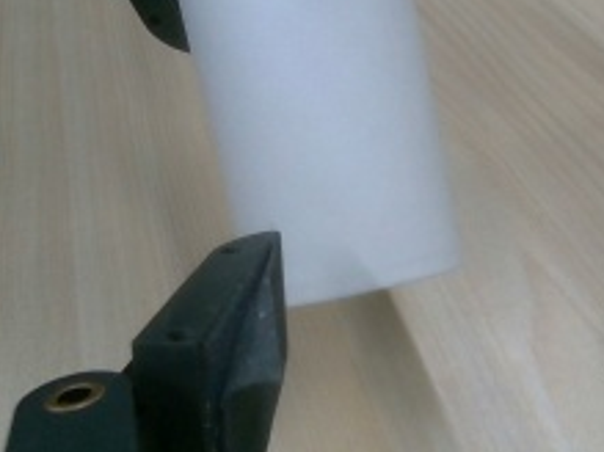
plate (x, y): no plate visible
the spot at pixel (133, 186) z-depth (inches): 10
